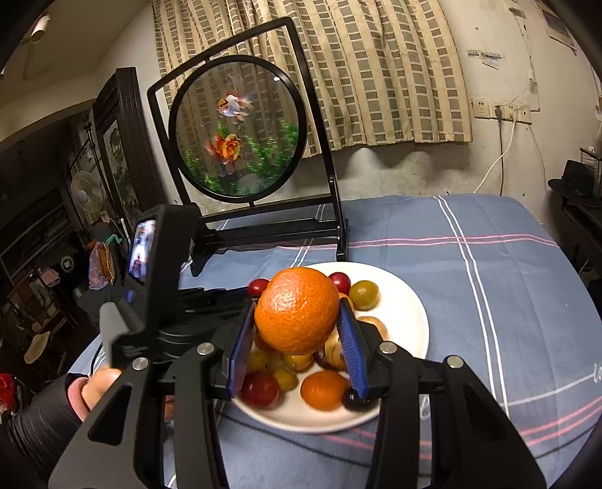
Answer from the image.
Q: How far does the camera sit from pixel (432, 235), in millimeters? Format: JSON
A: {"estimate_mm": 370}
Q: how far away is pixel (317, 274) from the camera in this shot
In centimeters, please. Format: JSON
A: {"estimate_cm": 11.4}
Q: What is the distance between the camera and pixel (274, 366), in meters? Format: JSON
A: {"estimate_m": 0.234}
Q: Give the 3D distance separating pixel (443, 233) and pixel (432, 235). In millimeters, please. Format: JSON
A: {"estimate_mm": 22}
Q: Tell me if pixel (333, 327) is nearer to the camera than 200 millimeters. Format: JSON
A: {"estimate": true}
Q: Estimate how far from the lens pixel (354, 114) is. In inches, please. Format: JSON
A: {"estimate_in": 33.0}
